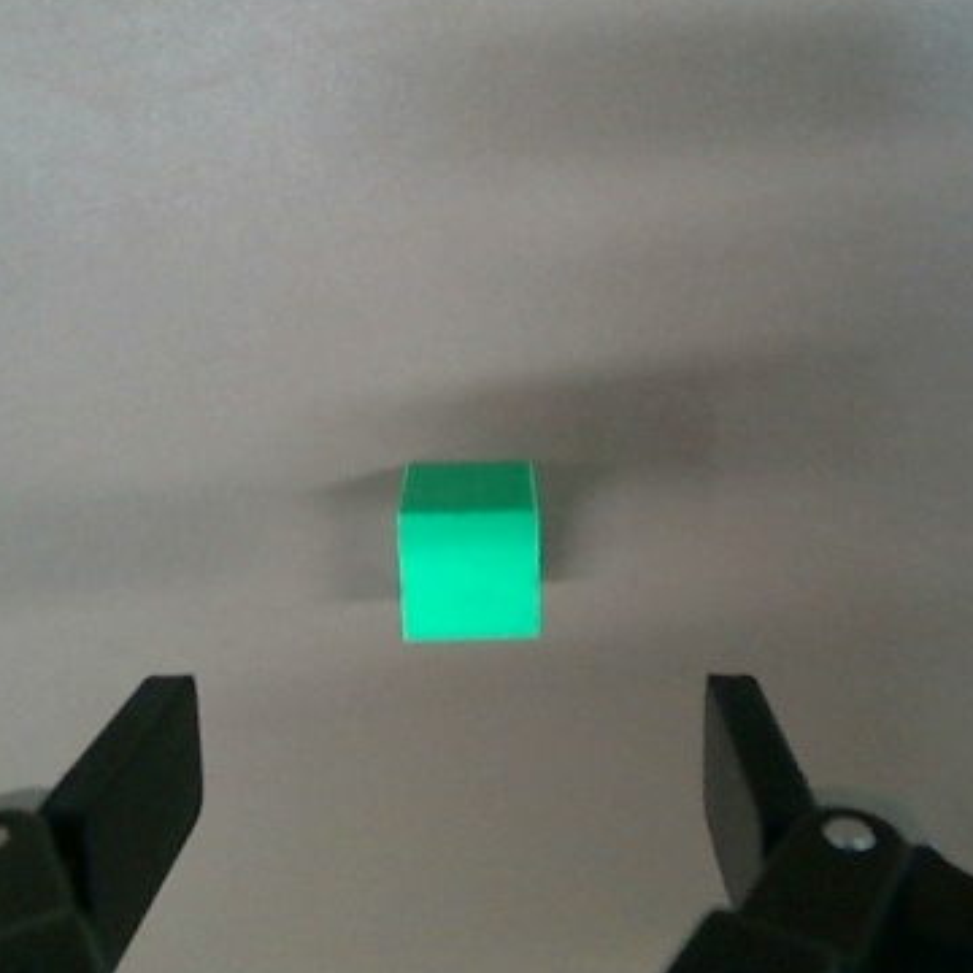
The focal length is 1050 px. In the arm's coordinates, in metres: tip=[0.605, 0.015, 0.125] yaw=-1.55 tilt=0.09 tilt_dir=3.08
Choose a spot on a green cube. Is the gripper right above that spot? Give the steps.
Green cube: at (468, 550)
Spot straight below the gripper: (475, 554)
Gap right in the image: about -0.001 m
Gap up in the image: about 0.001 m
Image right, in the arm's axes = (cos(yaw), sin(yaw)) = (cos(-1.55), sin(-1.55)) = (0.021, -1.000)
Image up, in the arm's axes = (-sin(yaw), cos(yaw)) = (1.000, 0.021)
Move = gap right * image right + gap up * image up = -0.001 * (0.021, -1.000) + 0.001 * (1.000, 0.021) = (0.001, 0.001) m
New position = tip + move = (0.605, 0.015) + (0.001, 0.001) = (0.606, 0.016) m
Length of the move = sqrt(0.001^2 + 0.001^2) = 0.001 m
Lined up (within 0.02 m)? 0.001 < 0.02, so yes
